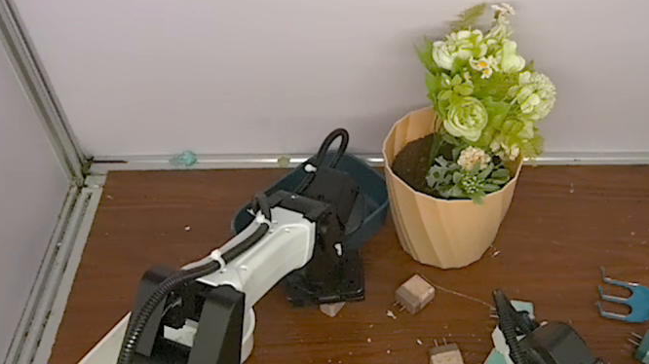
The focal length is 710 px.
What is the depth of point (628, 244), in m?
1.12
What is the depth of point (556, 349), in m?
0.65
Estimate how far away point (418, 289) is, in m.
1.04
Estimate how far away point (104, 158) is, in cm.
129.1
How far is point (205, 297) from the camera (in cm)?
62.3
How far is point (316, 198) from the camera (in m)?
0.87
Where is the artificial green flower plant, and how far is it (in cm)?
(491, 104), 91.9 cm
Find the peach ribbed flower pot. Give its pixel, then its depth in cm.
(441, 231), 99.1 cm
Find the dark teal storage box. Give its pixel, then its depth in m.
(366, 179), 1.138 m
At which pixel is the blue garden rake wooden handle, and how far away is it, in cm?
(645, 304), 104.7 cm
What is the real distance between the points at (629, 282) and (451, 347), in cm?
30.6
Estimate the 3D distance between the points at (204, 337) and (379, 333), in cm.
46.4
